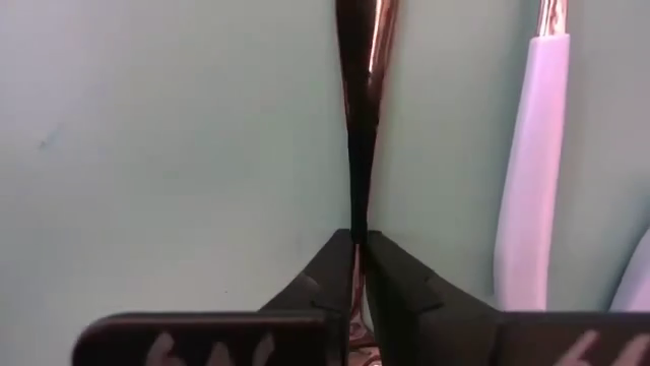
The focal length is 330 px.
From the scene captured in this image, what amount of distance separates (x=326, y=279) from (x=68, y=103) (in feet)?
0.268

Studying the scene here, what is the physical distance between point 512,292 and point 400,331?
0.056 metres

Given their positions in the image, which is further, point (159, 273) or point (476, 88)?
point (159, 273)

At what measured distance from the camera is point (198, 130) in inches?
3.45

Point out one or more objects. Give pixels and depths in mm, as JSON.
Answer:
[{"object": "pale-blue-handled spoon", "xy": [528, 174], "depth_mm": 87}]

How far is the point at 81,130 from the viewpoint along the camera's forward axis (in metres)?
0.089

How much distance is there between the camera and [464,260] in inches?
3.96

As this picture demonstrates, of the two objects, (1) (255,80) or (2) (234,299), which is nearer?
(1) (255,80)

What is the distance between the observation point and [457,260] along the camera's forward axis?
0.331 feet

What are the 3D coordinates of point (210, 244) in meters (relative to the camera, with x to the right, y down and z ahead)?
(-0.036, 0.018, 0.102)

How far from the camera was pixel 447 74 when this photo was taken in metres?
0.080

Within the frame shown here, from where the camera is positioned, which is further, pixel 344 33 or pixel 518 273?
pixel 518 273

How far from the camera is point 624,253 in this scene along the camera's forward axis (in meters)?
0.098

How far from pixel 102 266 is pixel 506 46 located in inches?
5.26

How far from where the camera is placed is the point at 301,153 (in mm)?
89

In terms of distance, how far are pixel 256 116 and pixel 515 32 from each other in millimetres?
65

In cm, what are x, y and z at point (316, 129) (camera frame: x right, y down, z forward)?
(-0.3, -1.5, 8.6)

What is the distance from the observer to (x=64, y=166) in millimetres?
93
